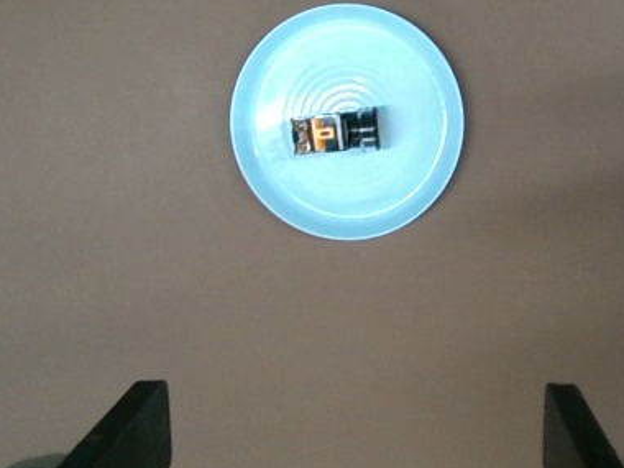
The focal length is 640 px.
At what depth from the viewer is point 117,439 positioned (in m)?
0.136

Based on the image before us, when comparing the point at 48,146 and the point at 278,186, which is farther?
the point at 48,146

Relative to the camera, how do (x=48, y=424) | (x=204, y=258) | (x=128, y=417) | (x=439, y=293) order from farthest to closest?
(x=48, y=424) → (x=204, y=258) → (x=439, y=293) → (x=128, y=417)

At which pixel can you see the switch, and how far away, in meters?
[335, 132], 0.482 meters

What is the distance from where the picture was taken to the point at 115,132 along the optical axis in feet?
1.825

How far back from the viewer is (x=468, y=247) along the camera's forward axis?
1.687 feet

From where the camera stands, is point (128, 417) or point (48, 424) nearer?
point (128, 417)

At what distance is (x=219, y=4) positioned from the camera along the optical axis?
516 millimetres

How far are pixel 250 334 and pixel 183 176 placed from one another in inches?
5.77

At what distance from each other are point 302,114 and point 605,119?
241 millimetres

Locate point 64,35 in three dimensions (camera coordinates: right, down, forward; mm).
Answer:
(-205, -167, 548)

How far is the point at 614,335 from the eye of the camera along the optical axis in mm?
504

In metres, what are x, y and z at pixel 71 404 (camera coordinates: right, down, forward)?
(-0.213, 0.152, 0.618)

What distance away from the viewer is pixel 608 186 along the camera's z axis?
0.480 metres

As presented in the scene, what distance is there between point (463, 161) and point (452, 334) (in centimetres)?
14.5

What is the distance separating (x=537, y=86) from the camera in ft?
1.562

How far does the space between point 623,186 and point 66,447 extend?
541 mm

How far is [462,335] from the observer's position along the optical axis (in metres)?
0.531
